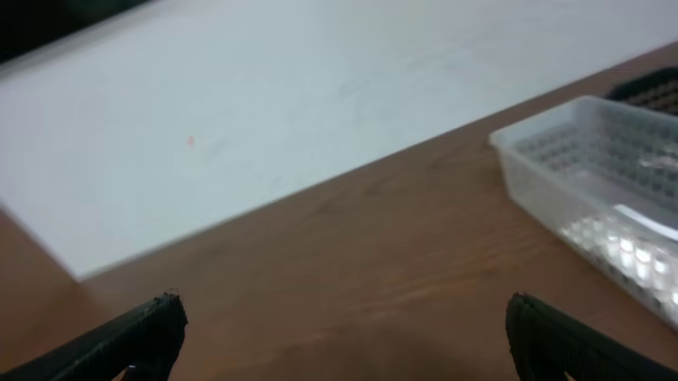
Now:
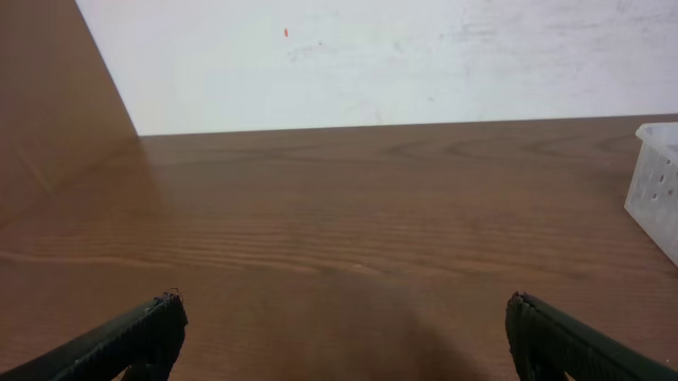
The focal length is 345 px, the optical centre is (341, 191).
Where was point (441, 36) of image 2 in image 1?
[324, 100]
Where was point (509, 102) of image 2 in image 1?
[402, 132]
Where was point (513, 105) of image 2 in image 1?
[406, 133]
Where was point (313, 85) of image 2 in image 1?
[230, 174]
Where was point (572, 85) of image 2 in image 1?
[445, 102]
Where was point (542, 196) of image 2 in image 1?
[450, 208]
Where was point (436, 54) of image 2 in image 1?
[327, 114]
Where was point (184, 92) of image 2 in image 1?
[111, 221]
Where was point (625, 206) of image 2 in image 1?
[510, 196]
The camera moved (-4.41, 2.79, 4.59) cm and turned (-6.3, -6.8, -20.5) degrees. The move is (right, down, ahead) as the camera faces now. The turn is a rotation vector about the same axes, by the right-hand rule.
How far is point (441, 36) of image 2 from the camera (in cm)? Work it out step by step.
Same point in image 1: (324, 100)
Lens distortion: small
Corrected for the turn = (324, 100) rotated by (6.3, 6.8, 20.5) degrees = (406, 65)
Disparity in x = 406 − 441 = -35 px
Pixels from centre = 406 − 341 = 65 px
Depth = (focal length × move right − pixels from centre × move ahead) / disparity = (345 × (-4.41) − 65 × 4.59) / (-35) = (-1521.45 − 298.35) / (-35) = -1819.8 / (-35) = 52.0 cm
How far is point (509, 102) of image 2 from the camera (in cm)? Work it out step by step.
Same point in image 1: (402, 132)
Lens distortion: small
Corrected for the turn = (402, 132) rotated by (6.3, 6.8, 20.5) degrees = (471, 125)
Disparity in x = 471 − 509 = -38 px
Pixels from centre = 471 − 341 = 130 px
Depth = (focal length × move right − pixels from centre × move ahead) / disparity = (345 × (-4.41) − 130 × 4.59) / (-38) = (-1521.45 − 596.7) / (-38) = -2118.15 / (-38) = 55.7 cm
